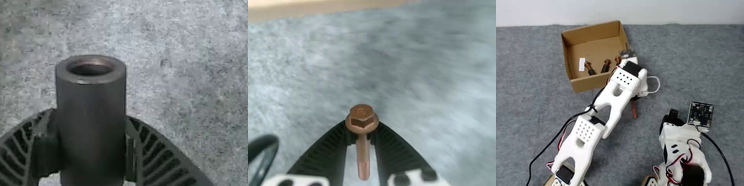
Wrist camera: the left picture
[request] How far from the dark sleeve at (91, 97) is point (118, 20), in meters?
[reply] 0.156 m
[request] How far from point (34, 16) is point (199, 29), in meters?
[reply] 0.105 m
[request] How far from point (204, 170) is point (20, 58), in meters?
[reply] 0.126 m
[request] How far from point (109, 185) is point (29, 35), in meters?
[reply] 0.160 m
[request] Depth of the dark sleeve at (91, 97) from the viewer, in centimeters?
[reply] Somewhere near 11.4 cm.
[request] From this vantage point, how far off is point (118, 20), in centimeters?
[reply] About 26.3 cm from the camera.
